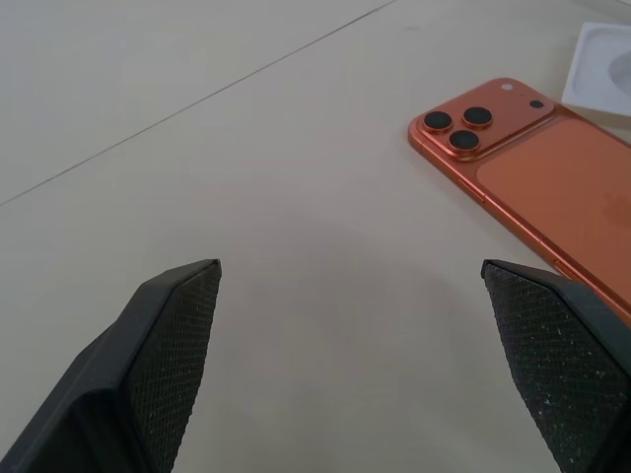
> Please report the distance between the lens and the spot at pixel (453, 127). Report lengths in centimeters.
20.4cm
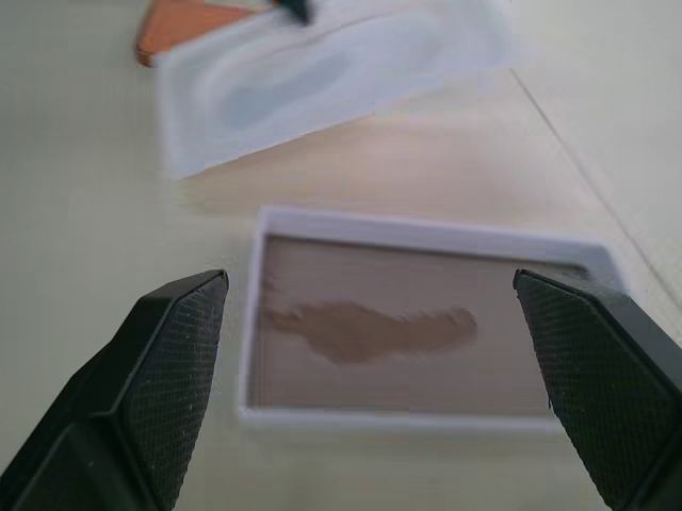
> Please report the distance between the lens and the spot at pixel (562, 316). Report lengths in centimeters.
8.0cm
